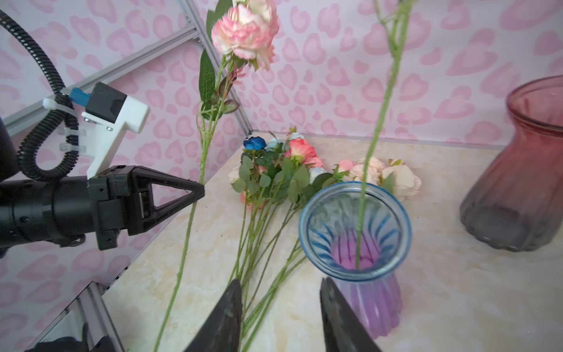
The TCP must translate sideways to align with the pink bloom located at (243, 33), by 4 cm to the left.
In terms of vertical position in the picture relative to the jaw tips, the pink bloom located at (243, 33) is further up.
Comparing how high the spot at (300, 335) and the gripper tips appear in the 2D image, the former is lower.
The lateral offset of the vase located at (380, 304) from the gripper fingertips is 12 cm to the right.
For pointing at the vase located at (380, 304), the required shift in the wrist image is down.
